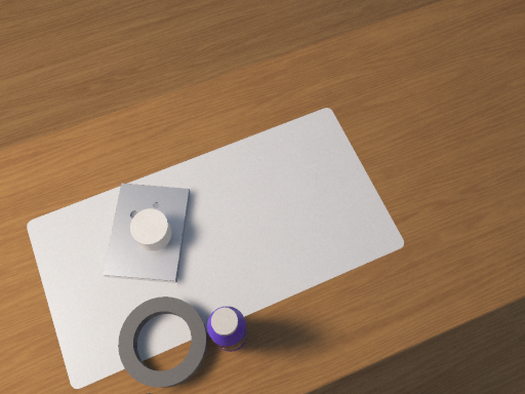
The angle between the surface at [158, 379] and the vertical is 90°.
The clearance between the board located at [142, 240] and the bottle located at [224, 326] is 8 centimeters.
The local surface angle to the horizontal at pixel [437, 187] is 0°.
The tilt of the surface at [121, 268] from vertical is 90°.
